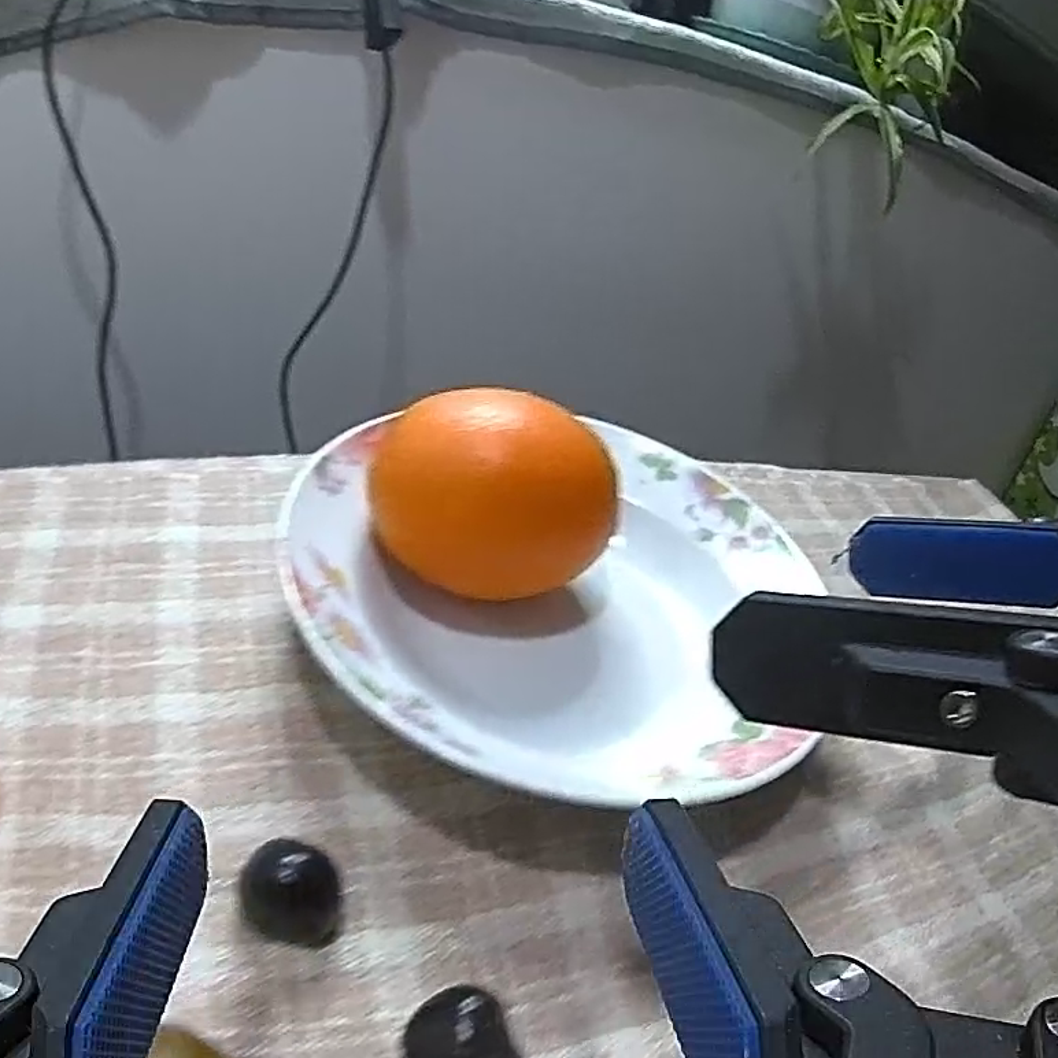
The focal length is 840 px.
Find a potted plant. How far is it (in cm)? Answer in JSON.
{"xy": [839, 4], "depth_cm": 32.3}
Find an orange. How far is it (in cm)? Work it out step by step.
Pixel: (496, 499)
Endpoints: (369, 494), (617, 494)
Size in the image = 617 − 369 = 248 px
Physical size ≈ 7.4 cm
Distance from the camera = focal length × physical size ÷ size in the image = 840 × 7.4 ÷ 248 = 25.1 cm
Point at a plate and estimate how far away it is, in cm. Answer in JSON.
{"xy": [587, 698], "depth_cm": 24.8}
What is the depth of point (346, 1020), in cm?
16.9
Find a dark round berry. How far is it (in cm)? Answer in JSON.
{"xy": [291, 883], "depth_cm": 17.2}
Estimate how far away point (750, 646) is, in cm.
11.2
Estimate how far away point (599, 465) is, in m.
0.24
